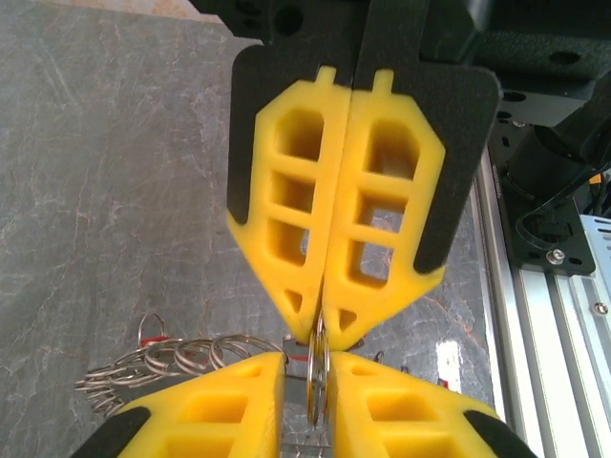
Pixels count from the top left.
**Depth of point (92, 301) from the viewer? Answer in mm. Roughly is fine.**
294 mm

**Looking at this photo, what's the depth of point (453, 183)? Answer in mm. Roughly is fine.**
69 mm

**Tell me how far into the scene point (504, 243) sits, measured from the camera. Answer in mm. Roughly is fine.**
339 mm

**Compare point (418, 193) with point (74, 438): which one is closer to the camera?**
point (418, 193)

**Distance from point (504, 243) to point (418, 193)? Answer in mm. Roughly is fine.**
313 mm

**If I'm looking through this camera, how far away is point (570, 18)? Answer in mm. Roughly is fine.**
78 mm

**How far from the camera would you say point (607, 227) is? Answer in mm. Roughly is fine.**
354 mm

